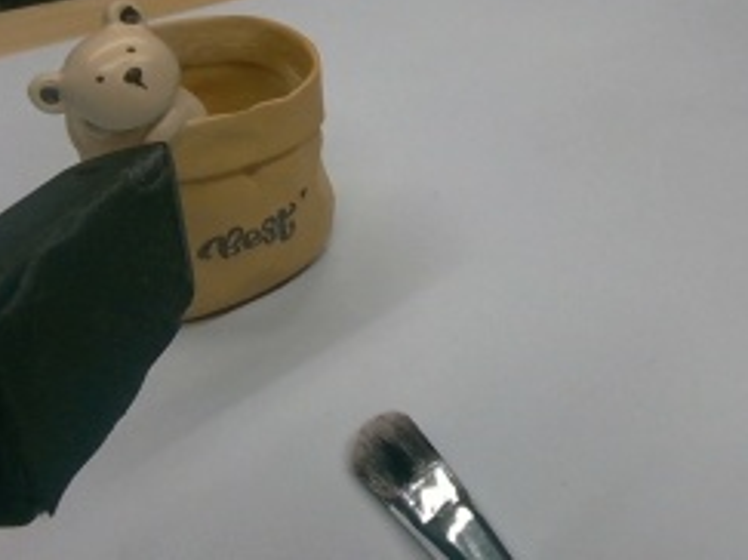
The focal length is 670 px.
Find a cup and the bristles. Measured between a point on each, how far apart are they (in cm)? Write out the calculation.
Cup: at (235, 167), depth ~ 19.7 cm
Bristles: at (398, 460), depth ~ 19.0 cm
Difference in the image plane ~ 9.7 cm
Depth difference = 19.7 - 19.0 = 0.7 cm
Total distance = sqrt(difference in the image plane**2 + depth difference**2) = sqrt(9.7**2 + 0.7**2) = 9.7 cm
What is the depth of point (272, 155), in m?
0.204
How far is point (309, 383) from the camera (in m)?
0.211
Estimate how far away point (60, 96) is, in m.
0.165
